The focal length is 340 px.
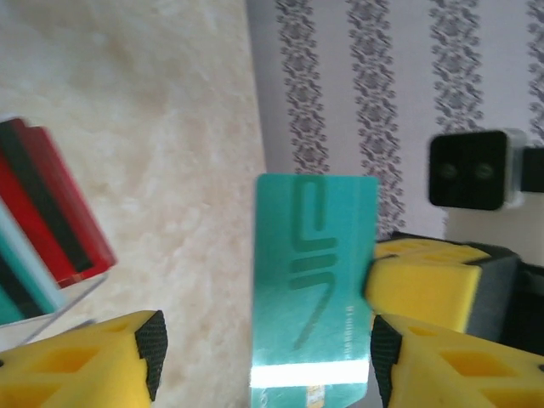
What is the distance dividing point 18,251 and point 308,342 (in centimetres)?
13.7

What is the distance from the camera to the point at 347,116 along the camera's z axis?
634 mm

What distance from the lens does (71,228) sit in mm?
177

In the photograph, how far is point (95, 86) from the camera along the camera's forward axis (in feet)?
0.92

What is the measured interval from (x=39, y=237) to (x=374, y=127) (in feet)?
1.88

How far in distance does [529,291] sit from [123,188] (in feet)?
0.98

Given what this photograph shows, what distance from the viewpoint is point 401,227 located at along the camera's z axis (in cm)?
62.8

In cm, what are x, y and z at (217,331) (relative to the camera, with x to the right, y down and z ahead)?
(-6.4, 16.1, 43.3)

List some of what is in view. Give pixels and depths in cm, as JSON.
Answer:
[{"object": "card", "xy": [314, 280], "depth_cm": 11.4}]

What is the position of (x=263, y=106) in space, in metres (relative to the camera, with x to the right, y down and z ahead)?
(-0.005, -0.206, 0.686)

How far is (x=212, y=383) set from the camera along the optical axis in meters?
0.41

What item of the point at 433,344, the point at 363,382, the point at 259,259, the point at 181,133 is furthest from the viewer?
the point at 181,133

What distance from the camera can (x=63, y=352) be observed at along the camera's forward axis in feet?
0.23

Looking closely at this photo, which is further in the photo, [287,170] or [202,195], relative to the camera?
[287,170]

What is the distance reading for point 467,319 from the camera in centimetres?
11.8

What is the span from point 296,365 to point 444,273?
0.06 metres

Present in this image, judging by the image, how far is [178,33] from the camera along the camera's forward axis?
0.40m

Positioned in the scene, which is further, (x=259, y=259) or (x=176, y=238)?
(x=176, y=238)
